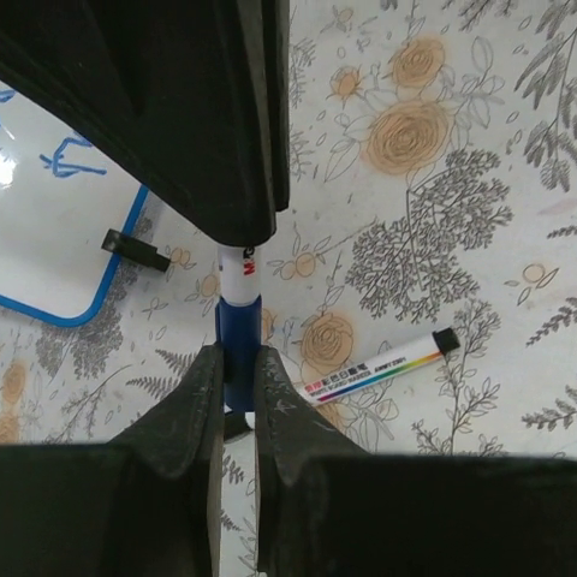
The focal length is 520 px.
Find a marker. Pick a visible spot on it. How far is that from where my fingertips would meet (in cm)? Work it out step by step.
Where the fingertips would meet: at (238, 359), depth ≈ 14.9 cm
Marker: at (238, 309), depth ≈ 13.3 cm
Forward = object depth - fingertip depth = 13.3 - 14.9 = -1.6 cm
Right of the fingertips ≈ 0.0 cm
Down from the fingertips ≈ -1.5 cm
Straight-line distance = √(forward² + right² + down²) = √((-1.6)² + 0.0² + (-1.5)²) = 2.2 cm
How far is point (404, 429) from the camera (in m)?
0.208
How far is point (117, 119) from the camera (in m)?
0.092
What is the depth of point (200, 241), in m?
0.307
